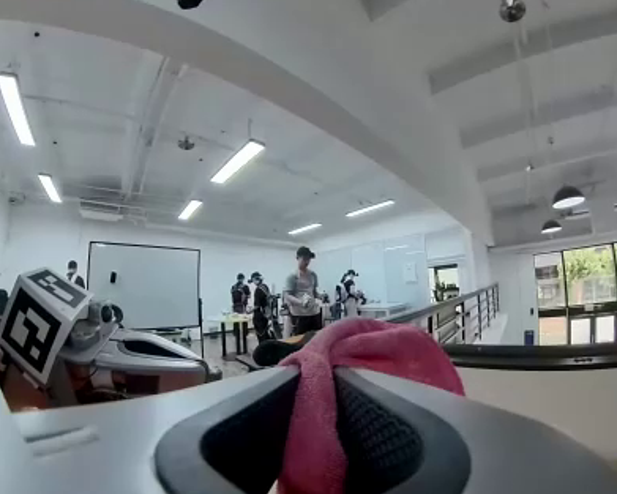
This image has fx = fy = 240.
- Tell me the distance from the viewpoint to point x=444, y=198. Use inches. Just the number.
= 98.6
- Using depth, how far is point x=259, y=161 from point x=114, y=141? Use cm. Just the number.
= 244.0
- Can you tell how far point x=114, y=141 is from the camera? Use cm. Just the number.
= 295.6
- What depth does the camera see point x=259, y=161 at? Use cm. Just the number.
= 422.3
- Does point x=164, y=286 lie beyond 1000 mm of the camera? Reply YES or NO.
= YES
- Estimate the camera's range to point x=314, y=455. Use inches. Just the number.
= 2.9
